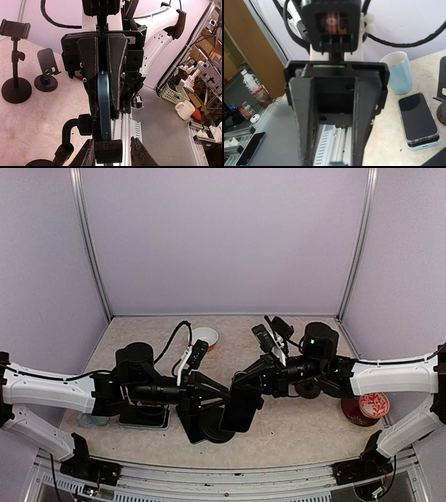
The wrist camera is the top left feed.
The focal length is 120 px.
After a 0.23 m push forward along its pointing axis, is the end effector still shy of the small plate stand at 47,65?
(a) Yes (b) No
(a)
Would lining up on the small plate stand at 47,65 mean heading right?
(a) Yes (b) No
(b)
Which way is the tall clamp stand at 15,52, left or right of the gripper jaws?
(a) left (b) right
(a)
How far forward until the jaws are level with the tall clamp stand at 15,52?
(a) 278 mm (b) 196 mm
(b)
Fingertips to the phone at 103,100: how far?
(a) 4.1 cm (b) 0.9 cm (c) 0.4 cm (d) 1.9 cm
(a)
